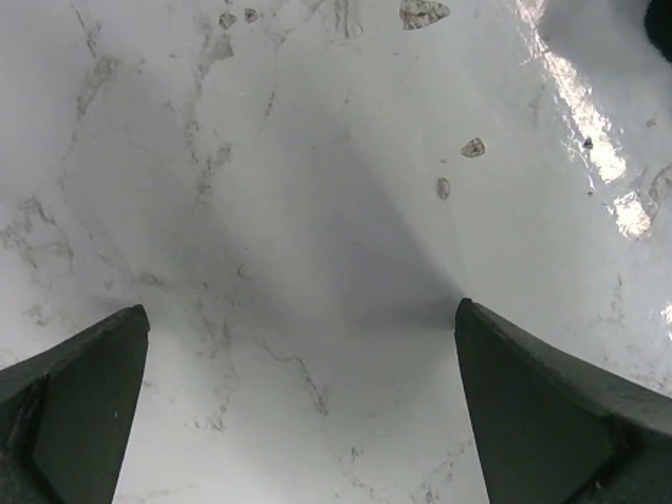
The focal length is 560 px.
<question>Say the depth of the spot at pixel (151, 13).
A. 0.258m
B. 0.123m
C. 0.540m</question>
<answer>B.</answer>
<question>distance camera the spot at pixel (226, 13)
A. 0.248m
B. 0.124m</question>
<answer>B.</answer>
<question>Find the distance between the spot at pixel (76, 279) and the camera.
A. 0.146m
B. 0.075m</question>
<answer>A.</answer>
